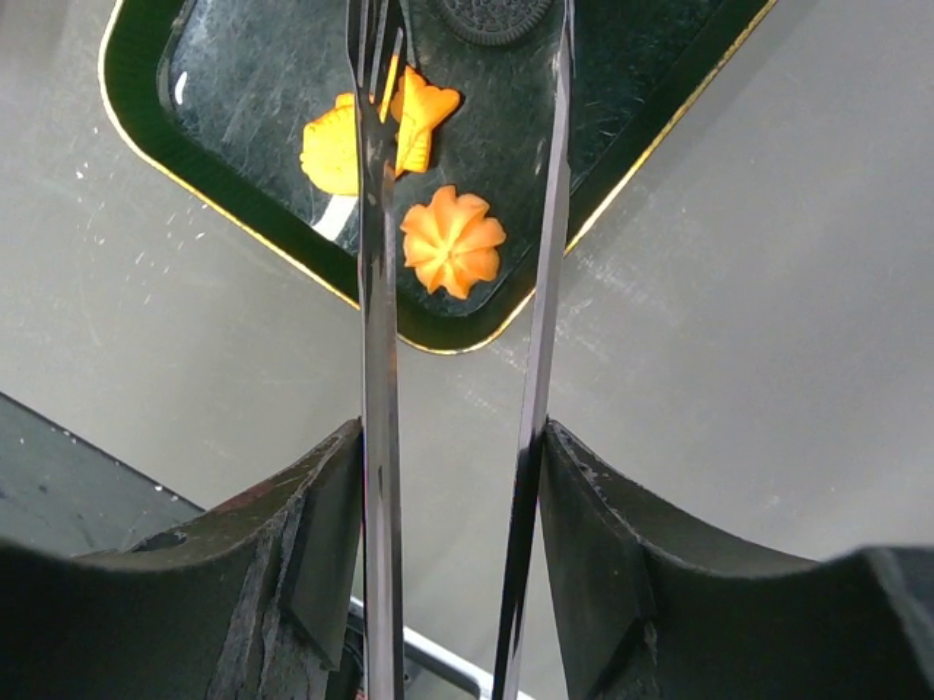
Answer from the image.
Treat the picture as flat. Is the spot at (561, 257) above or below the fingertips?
above

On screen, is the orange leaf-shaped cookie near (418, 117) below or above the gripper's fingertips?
above

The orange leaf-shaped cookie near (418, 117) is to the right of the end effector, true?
no

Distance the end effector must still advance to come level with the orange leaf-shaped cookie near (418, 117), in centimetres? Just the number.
12.1

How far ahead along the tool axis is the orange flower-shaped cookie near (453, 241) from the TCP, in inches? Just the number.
3.9

